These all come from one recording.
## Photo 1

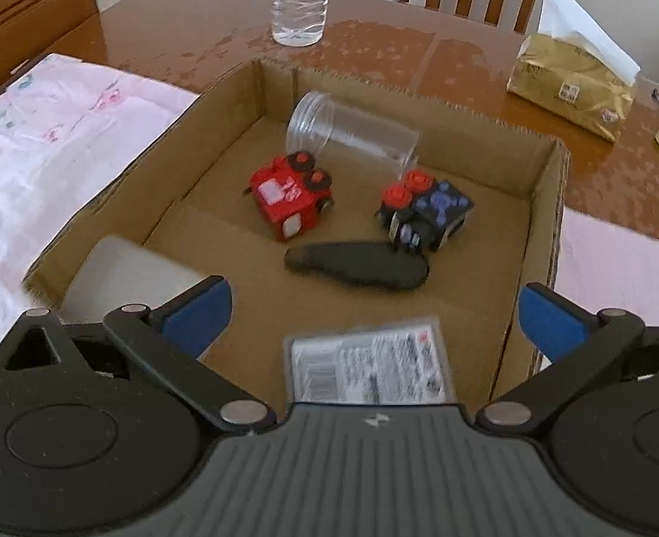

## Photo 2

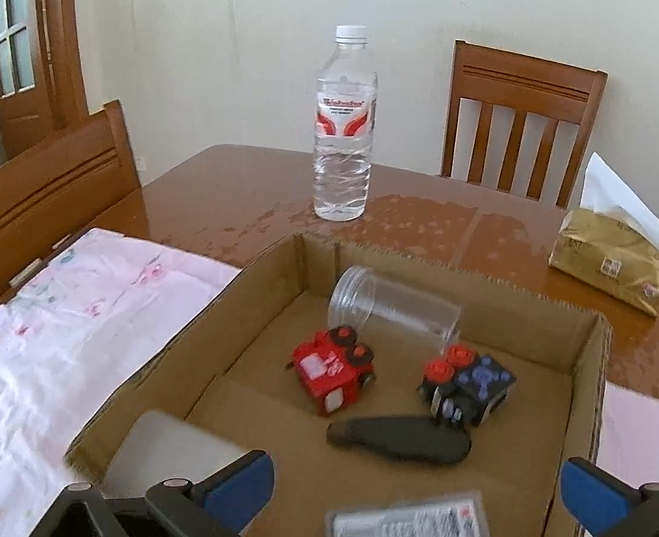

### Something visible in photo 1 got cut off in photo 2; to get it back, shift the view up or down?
down

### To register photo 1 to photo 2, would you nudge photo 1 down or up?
down

